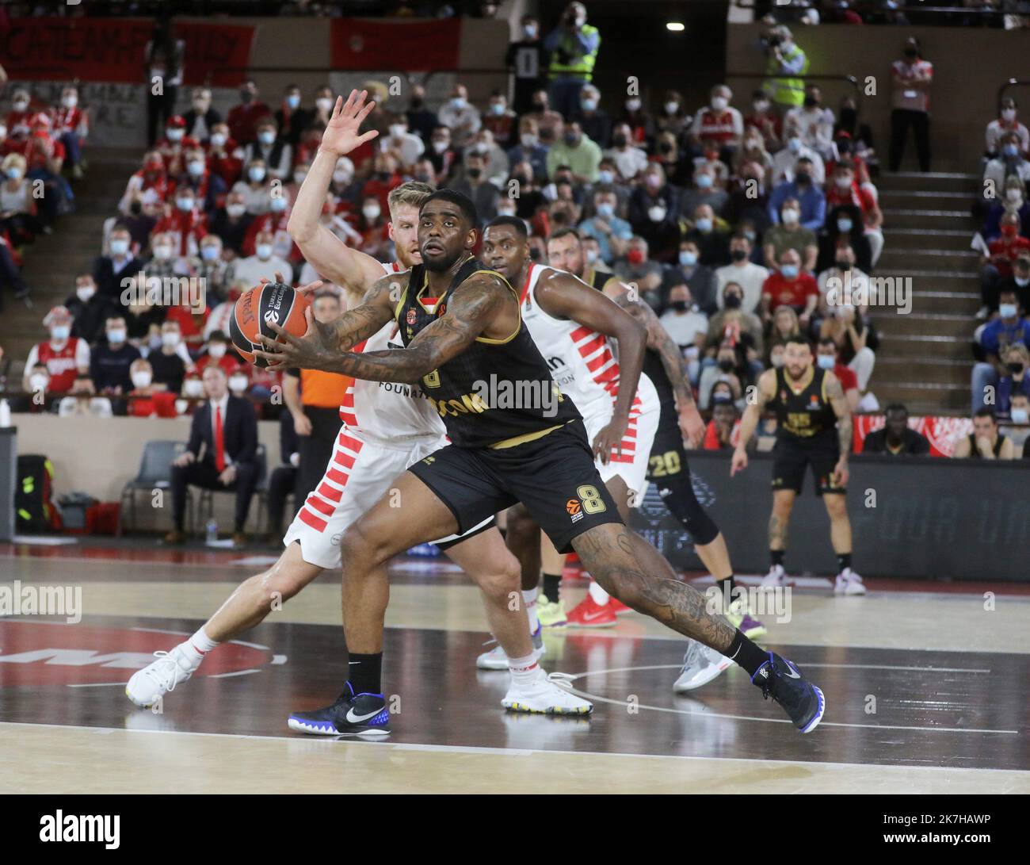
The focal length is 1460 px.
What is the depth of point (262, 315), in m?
4.96
